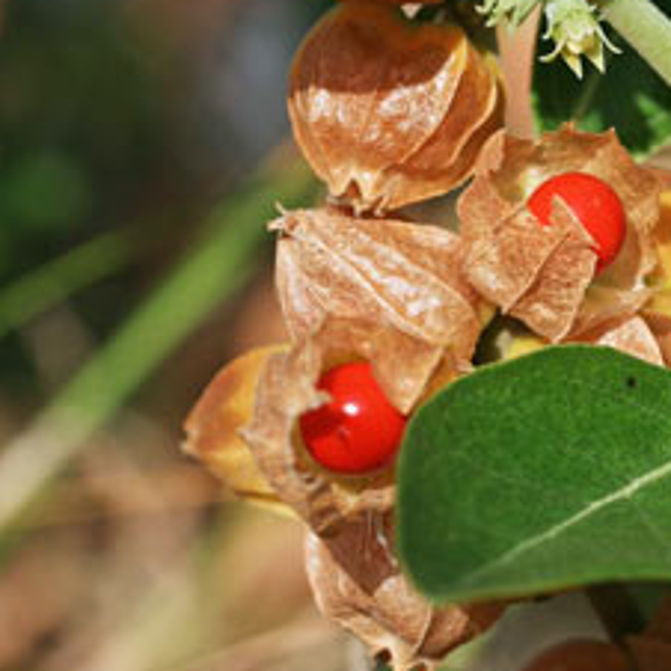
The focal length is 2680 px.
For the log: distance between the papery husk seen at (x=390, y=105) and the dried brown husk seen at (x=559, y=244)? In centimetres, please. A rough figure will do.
2 centimetres or so.
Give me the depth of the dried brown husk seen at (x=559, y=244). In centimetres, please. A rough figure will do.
Somewhere near 22 centimetres.
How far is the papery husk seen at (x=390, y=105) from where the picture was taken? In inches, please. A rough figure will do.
Maybe 9 inches.
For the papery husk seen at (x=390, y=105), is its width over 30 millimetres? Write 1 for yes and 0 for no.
0
